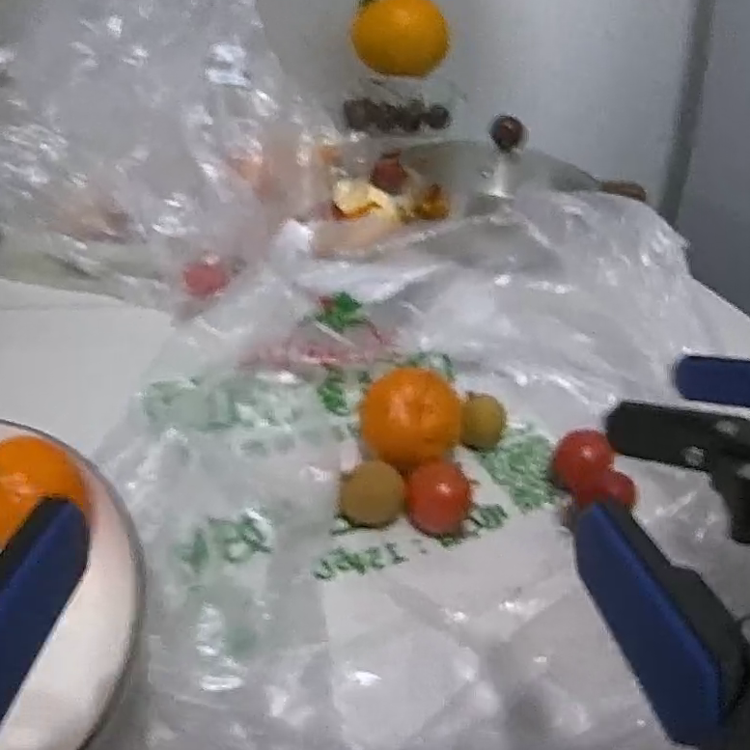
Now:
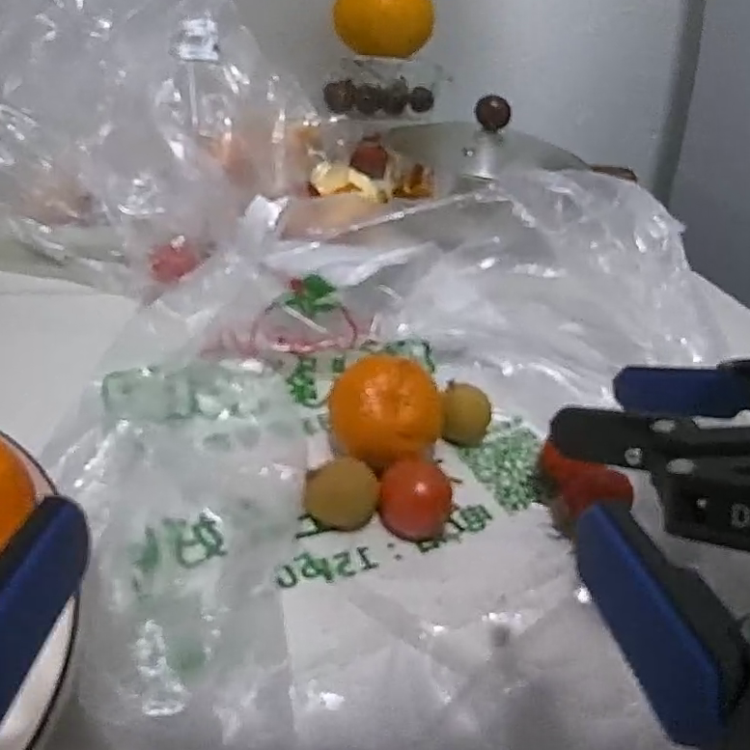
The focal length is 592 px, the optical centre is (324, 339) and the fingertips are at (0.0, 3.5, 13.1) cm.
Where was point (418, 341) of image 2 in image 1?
[438, 353]
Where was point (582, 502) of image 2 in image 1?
[583, 503]
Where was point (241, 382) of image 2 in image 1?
[276, 393]
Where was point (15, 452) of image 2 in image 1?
[75, 458]
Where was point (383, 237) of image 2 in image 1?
[406, 257]
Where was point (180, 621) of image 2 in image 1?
[231, 608]
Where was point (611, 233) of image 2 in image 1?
[618, 249]
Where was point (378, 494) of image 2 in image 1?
[405, 495]
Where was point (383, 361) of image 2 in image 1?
[408, 373]
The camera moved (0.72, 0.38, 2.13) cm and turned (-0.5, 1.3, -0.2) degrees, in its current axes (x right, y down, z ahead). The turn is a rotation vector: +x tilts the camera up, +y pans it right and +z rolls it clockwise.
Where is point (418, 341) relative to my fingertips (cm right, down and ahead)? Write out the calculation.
Same point in image 1: (438, 353)
Lens distortion: small
Corrected for the turn = (438, 353) rotated by (0.5, -1.3, 0.2) degrees = (424, 348)
Parallax in y = 348 - 341 = 7 px, too small to triangulate
Depth: about 28.5 cm
Right of the camera = (x - centre x) * depth / focal length = (418 - 324) * 28.5 / 592 = 4.5 cm
Down from the camera = (y - centre y) * depth / focal length = (341 - 339) * 28.5 / 592 = 0.1 cm
Offset = (right, down, depth) - fingertips = (4.5, 0.1, 28.5) - (0.0, 3.5, 13.1) = (4.5, -3.4, 15.4) cm
Between the fingers? no
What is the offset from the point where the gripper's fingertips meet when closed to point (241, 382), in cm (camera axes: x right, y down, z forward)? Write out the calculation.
Same point in image 1: (276, 393)
Lens distortion: small
Corrected for the turn = (276, 393) rotated by (0.5, -1.3, 0.2) degrees = (262, 388)
Parallax in x = 262 - 241 = 21 px
Pixels from centre = 262 - 324 = -62 px
Depth = (focal length * move right - pixels from centre * move ahead) / parallax = (592 * 0.72 - (-62) * 2.13) / 21 = (426.24 - (-132.06)) / 21 = 558.3 / 21 = 26.6 cm
Right of the camera = (x - centre x) * depth / focal length = (241 - 324) * 26.6 / 592 = -3.7 cm
Down from the camera = (y - centre y) * depth / focal length = (382 - 339) * 26.6 / 592 = 1.9 cm
Offset = (right, down, depth) - fingertips = (-3.7, 1.9, 26.6) - (0.0, 3.5, 13.1) = (-3.7, -1.6, 13.5) cm
Between the fingers? no
